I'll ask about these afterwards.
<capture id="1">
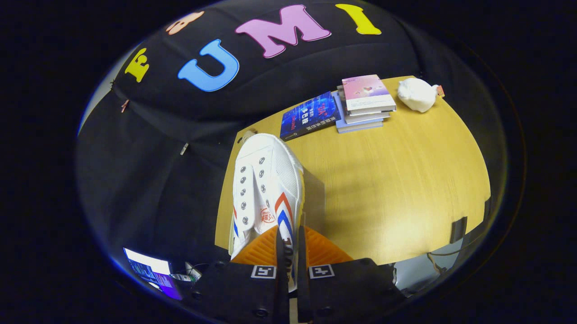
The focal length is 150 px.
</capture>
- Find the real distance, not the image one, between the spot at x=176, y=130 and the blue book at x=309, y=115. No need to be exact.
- about 37 in
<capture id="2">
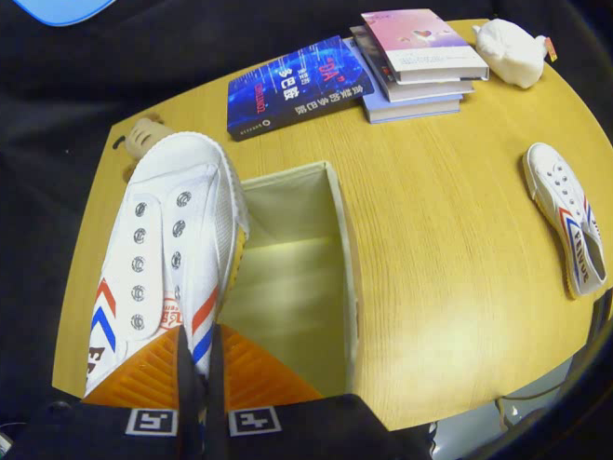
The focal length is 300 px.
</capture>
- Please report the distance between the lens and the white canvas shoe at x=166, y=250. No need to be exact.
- about 6 in
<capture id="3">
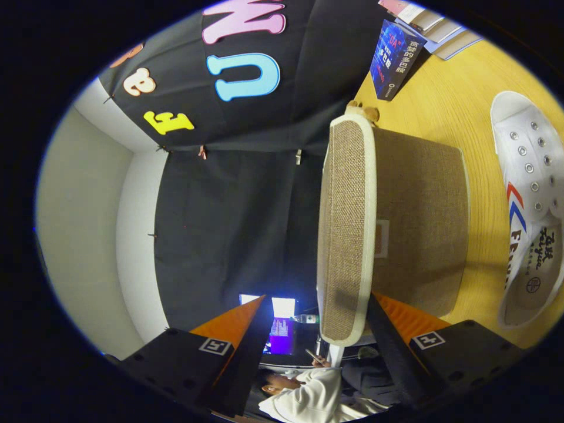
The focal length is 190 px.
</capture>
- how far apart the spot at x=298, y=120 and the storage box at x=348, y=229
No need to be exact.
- about 39 in
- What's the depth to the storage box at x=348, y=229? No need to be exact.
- about 5 in
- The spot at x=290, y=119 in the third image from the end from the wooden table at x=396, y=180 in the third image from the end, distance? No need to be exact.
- about 20 in
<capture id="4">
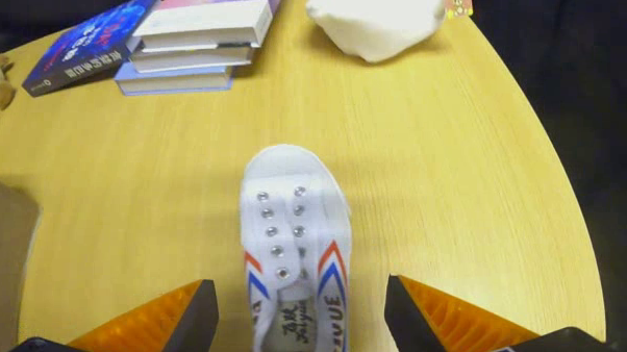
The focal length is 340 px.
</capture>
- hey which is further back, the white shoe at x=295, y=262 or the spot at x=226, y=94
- the spot at x=226, y=94
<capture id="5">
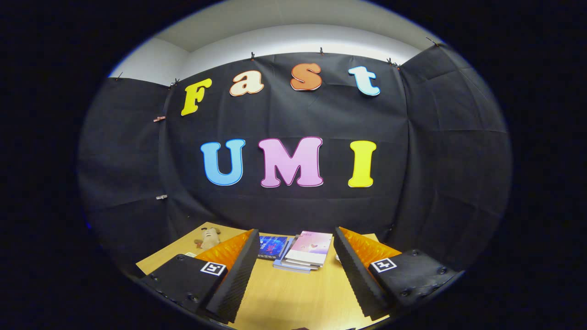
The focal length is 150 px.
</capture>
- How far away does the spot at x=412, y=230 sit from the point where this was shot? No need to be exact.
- about 27 in
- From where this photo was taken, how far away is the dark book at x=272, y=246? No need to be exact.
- about 24 in
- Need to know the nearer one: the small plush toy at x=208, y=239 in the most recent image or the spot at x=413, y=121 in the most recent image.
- the small plush toy at x=208, y=239 in the most recent image
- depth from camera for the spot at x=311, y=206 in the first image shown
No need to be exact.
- about 13 in
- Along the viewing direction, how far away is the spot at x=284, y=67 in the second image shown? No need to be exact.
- about 20 in
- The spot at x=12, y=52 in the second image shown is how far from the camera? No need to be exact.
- about 14 in
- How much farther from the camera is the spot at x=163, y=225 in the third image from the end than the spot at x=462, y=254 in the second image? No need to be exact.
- 37 in
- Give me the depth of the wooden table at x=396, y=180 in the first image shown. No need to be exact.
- about 13 in
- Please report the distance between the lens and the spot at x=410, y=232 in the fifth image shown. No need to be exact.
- about 28 in
